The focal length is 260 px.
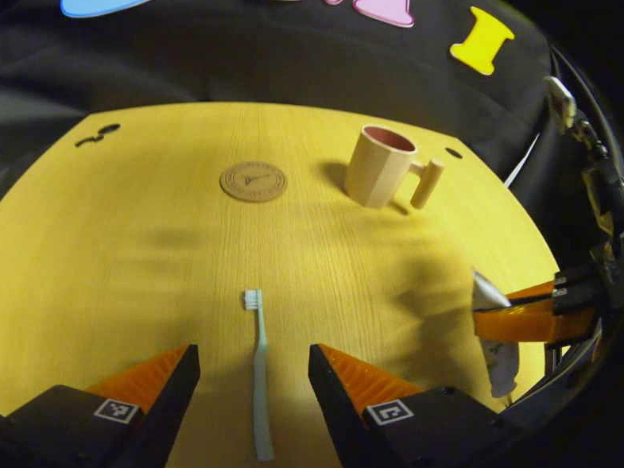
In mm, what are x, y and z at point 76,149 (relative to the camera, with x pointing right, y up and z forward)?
(-451, 201, 315)

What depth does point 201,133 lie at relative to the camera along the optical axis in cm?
41.6

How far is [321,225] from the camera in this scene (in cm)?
30.7

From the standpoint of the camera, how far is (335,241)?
293 millimetres

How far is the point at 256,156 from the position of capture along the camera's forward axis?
38.7cm

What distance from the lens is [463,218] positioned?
39.8 cm

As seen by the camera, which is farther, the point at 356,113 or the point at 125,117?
the point at 356,113

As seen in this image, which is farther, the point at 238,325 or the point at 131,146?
the point at 131,146

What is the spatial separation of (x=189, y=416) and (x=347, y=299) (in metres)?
0.19

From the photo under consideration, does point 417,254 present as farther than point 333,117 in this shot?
No

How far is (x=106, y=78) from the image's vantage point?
33.0 cm

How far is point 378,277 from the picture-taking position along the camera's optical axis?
0.27 metres

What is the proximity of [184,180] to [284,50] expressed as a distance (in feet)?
1.30

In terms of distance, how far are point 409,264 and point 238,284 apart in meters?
0.20

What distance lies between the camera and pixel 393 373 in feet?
0.64

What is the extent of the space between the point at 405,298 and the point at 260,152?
1.072 feet

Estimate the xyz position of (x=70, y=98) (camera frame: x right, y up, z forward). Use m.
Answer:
(-0.559, 0.401, 0.316)
